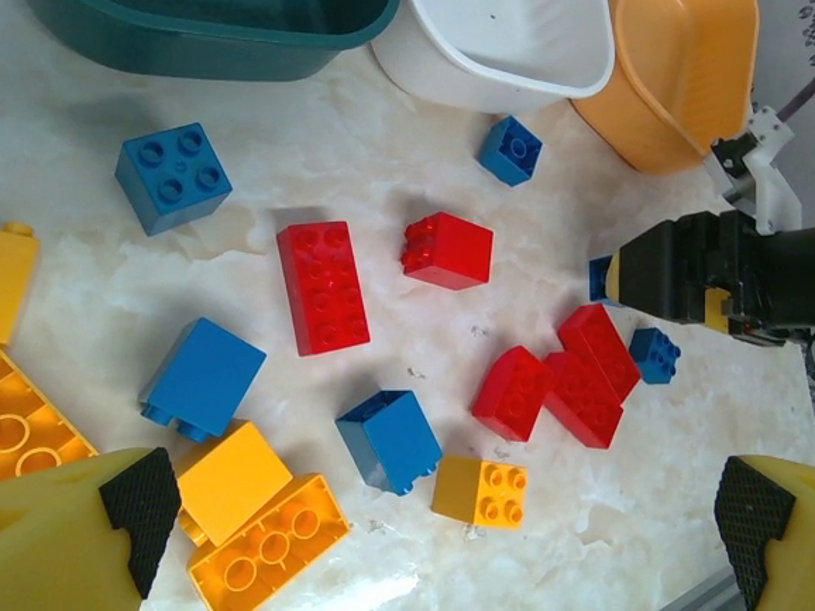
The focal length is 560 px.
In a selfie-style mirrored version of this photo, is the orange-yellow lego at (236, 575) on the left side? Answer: no
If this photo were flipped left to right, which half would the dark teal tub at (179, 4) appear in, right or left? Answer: right
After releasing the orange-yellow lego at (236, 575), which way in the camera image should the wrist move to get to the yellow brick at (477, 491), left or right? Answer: right
